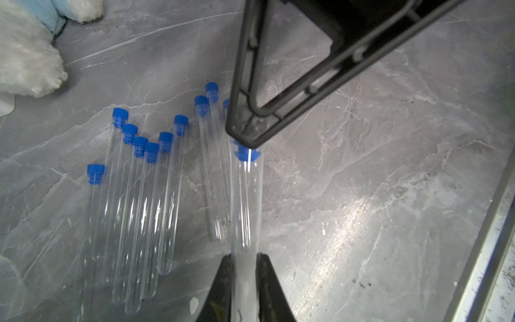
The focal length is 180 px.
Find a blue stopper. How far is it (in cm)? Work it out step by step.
Position in the image: (201, 99)
Opposite edges: (200, 95), (204, 115)
Size in pixels = sqrt((204 - 200)**2 + (115 - 95)**2) = 20 px
Real size ~ 2.6 cm
Depth = focal length * real size / size in pixels = 180 * 2.6 / 20 = 23.4 cm
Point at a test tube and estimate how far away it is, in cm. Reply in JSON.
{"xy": [169, 220], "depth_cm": 19.4}
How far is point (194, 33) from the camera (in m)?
0.259
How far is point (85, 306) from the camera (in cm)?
17.6
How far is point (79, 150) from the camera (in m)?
0.219
